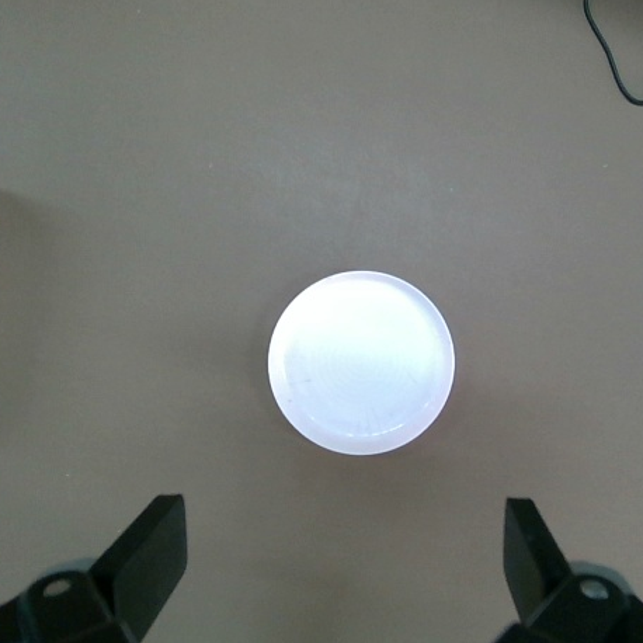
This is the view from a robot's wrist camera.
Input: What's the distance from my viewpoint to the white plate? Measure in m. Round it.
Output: 0.55
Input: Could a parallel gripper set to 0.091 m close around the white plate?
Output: Nope.
